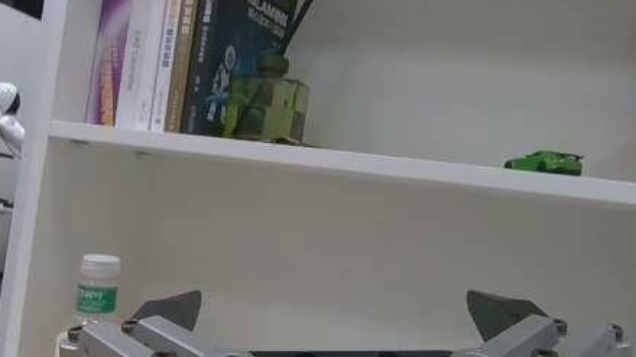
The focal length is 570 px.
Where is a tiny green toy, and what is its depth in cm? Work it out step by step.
Position in the image: (545, 162)
Endpoints: (517, 158), (582, 165)
Span in pixels = sqrt((582 - 517)**2 + (165 - 158)**2) = 65 px
True span ~ 5.8 cm
Depth = focal length * true span / span in pixels = 570 * 5.8 / 65 = 50.9 cm
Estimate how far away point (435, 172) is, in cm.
52.1
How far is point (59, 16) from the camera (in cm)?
64.6
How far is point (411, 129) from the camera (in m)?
0.769
